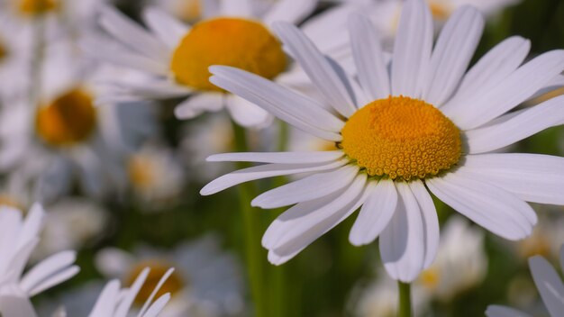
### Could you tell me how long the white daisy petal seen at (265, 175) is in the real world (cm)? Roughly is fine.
2 centimetres or so.

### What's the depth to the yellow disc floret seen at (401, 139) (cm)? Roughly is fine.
Estimated at 16 centimetres.

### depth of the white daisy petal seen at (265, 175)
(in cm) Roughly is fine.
That's 16 centimetres.

